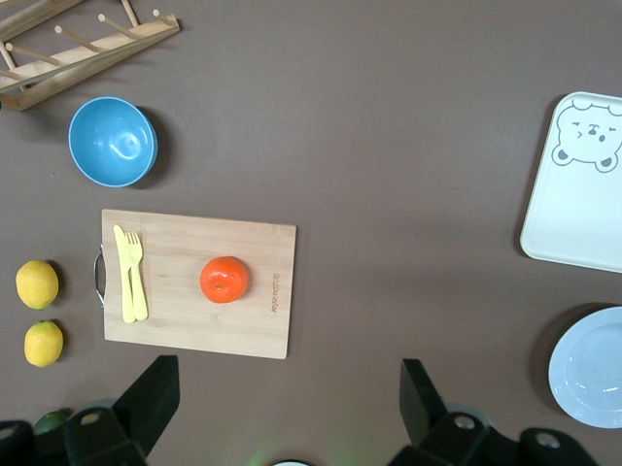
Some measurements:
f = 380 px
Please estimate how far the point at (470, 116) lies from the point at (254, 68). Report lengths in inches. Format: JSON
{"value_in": 14}
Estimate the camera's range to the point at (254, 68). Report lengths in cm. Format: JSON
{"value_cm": 59}
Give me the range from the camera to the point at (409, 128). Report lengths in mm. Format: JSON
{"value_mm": 598}
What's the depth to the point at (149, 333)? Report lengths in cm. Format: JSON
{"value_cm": 67}
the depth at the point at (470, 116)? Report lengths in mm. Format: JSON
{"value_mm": 591}
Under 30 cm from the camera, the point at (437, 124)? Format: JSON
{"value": false}
